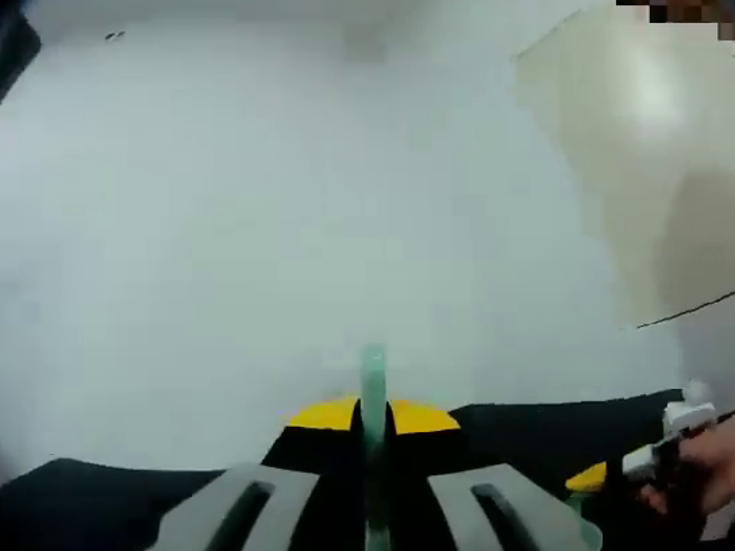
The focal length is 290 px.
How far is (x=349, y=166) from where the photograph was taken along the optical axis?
0.846 metres

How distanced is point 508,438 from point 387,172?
33.18 inches

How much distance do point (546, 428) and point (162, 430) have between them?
2.682 ft

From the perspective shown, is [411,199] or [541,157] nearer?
[541,157]

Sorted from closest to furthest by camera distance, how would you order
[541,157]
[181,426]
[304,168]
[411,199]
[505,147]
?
[181,426] < [541,157] < [505,147] < [304,168] < [411,199]

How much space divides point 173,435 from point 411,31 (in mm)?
1639

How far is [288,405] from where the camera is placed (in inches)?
23.52

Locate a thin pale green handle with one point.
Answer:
[373,374]

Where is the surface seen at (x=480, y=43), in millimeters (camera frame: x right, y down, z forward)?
(358, -742, 638)

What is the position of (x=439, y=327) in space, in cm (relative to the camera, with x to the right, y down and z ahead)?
(21.6, 15.7, 83.1)

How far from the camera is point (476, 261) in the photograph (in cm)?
79.4

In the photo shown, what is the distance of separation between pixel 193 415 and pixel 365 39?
1.687 m

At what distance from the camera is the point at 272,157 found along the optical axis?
0.737m

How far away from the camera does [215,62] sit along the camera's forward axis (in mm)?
717

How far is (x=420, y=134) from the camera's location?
3.155ft

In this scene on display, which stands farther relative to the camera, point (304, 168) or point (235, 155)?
point (304, 168)

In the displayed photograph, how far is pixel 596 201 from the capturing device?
0.457 m

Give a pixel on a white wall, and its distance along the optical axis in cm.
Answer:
(270,205), 70.1 cm

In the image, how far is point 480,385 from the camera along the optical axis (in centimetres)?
78.7
